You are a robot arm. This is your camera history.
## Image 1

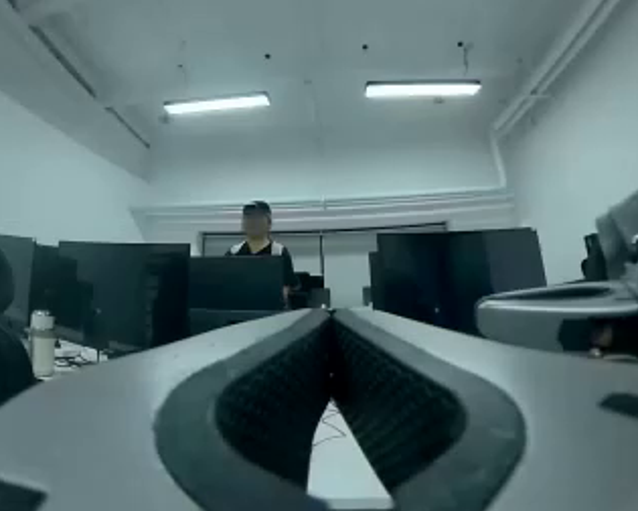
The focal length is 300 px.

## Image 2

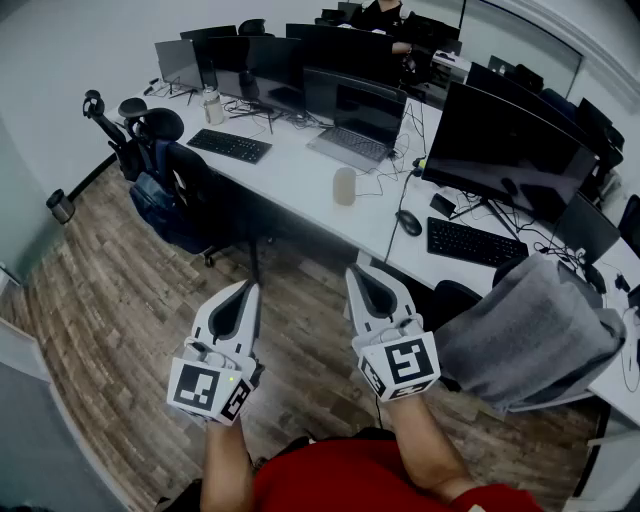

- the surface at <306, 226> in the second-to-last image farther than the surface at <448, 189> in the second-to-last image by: 2ft
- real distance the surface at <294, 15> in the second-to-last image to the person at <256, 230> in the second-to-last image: 7ft
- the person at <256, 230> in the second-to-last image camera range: 7ft
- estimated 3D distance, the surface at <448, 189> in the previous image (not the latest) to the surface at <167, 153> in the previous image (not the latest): 13ft
